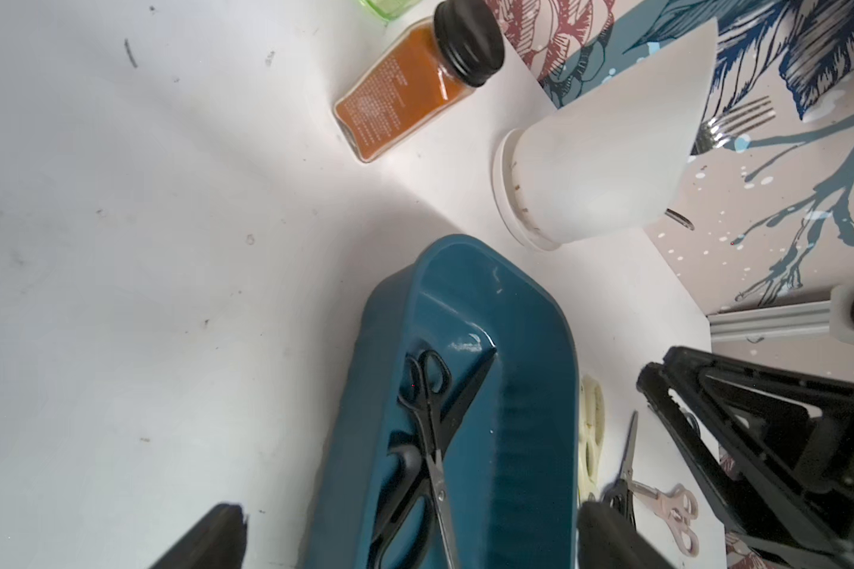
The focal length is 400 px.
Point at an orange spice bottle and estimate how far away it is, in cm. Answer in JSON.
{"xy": [440, 59], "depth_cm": 21.0}
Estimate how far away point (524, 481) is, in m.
0.28
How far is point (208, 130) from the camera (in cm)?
21.3
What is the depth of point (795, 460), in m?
0.16
